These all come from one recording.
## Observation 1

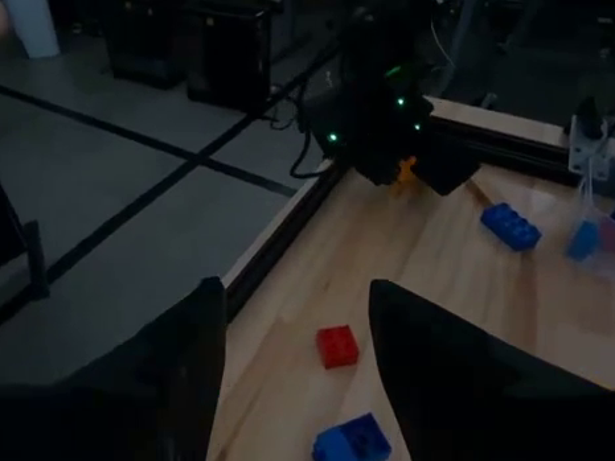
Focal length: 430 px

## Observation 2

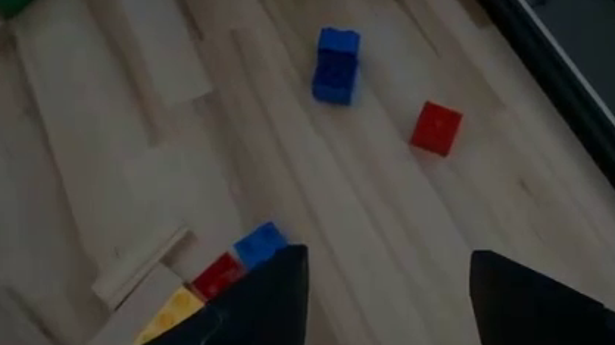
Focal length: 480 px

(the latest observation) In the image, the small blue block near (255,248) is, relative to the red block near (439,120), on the left.
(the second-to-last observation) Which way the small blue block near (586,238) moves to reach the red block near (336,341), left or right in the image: left.
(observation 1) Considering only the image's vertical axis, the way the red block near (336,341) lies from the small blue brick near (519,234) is down.
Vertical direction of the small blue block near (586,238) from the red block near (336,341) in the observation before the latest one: up
